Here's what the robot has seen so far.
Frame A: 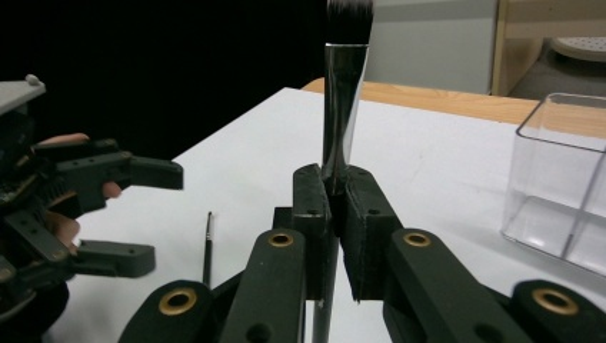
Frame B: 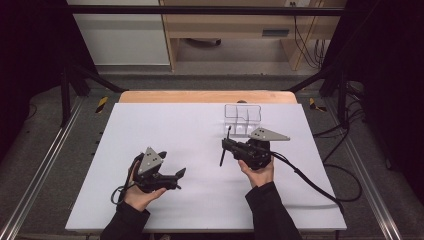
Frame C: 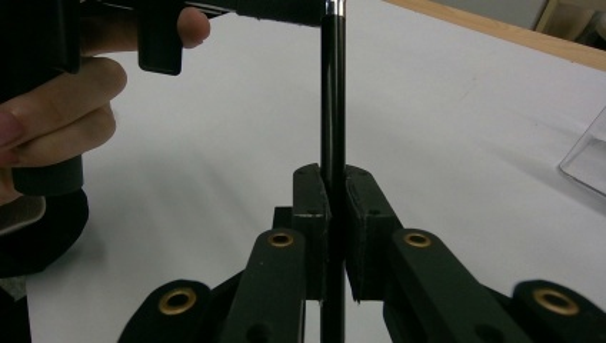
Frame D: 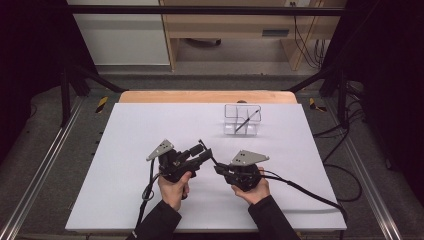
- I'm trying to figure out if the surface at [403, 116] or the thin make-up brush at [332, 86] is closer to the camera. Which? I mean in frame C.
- Comparing how far the surface at [403, 116] and the thin make-up brush at [332, 86] are from the camera, the nearer is the thin make-up brush at [332, 86].
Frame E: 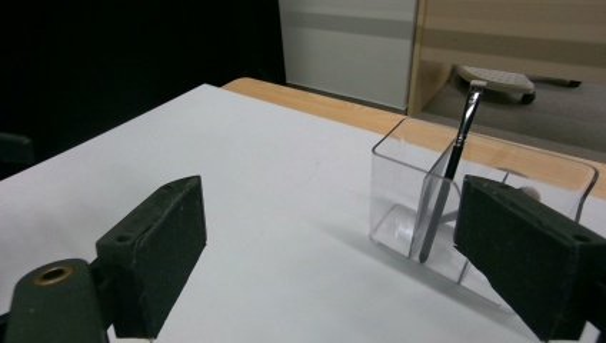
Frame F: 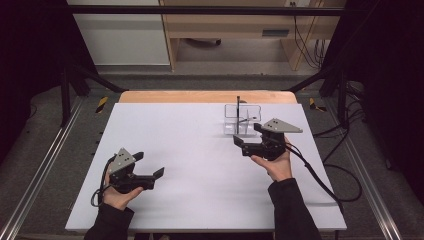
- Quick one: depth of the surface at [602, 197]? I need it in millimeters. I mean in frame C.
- The surface at [602, 197] appears at a camera distance of 210 millimetres.
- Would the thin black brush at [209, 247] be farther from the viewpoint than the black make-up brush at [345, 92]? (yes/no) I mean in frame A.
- yes
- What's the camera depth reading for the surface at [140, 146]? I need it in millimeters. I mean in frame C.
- Measured from the camera, the surface at [140, 146] is 279 millimetres away.
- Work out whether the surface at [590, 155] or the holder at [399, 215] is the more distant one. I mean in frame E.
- Between the surface at [590, 155] and the holder at [399, 215], the one lying at greater depth is the surface at [590, 155].
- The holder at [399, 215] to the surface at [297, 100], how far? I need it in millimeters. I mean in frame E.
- The distance of the holder at [399, 215] from the surface at [297, 100] is about 375 millimetres.
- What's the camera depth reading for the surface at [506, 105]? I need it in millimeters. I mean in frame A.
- Measured from the camera, the surface at [506, 105] is 427 millimetres away.
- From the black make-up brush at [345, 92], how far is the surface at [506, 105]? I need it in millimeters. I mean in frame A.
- As the crow flies, the black make-up brush at [345, 92] to the surface at [506, 105] is 447 millimetres.
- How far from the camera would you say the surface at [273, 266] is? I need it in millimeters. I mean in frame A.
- The depth at the surface at [273, 266] is 62 millimetres.
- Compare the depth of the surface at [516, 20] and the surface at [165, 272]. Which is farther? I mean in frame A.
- Of the surface at [516, 20] and the surface at [165, 272], the one sitting further away is the surface at [516, 20].
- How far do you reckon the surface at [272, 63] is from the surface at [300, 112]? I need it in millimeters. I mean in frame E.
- The estimated distance from the surface at [300, 112] to the surface at [272, 63] is 1216 millimetres.
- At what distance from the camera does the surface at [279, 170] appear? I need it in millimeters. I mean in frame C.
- The picture puts the surface at [279, 170] at a depth of 249 millimetres.
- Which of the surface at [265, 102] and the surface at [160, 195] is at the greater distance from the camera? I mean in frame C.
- Of the surface at [265, 102] and the surface at [160, 195], the one farther from the camera is the surface at [265, 102].
